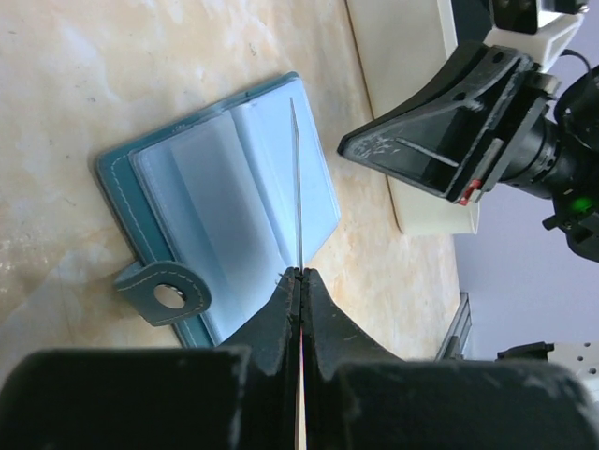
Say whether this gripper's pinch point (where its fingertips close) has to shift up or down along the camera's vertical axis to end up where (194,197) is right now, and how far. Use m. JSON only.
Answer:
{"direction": "up", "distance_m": 0.031}

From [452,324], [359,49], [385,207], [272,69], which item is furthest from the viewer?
[452,324]

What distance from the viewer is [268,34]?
25.0 centimetres

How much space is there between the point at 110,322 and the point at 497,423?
5.47 inches

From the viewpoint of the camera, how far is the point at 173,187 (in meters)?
0.156

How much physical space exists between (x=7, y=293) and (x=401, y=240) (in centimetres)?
40.9

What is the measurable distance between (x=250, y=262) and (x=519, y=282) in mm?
792

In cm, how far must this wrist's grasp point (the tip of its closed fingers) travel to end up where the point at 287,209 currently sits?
8.6

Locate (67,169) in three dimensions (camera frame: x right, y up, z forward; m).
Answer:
(-0.076, 0.018, 0.133)

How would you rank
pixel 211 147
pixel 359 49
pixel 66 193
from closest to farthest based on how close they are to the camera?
pixel 66 193, pixel 211 147, pixel 359 49

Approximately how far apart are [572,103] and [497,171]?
0.085 meters

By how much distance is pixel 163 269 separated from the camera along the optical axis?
13.0 centimetres

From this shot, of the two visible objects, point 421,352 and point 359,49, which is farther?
point 421,352

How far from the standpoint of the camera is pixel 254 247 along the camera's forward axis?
0.201 metres

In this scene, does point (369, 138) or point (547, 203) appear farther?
point (547, 203)

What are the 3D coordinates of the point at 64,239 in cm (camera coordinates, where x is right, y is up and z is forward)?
(-7.6, -0.5, 12.9)

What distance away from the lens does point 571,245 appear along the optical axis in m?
0.329

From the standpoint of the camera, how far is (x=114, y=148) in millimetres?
148

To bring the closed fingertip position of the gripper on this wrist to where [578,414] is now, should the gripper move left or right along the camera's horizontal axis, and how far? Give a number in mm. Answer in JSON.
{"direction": "right", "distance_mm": 20}

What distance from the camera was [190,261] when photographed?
0.161 meters

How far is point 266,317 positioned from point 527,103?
0.242 m

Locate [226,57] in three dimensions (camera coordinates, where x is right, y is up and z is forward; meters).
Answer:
(-0.038, 0.088, 0.212)

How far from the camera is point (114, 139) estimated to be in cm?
14.9

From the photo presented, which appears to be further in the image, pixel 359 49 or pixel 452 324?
pixel 452 324

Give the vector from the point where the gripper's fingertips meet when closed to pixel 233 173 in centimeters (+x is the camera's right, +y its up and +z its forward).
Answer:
(-3.2, 4.3, 4.2)

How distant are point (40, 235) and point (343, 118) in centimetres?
27.1

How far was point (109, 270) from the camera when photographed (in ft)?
0.466
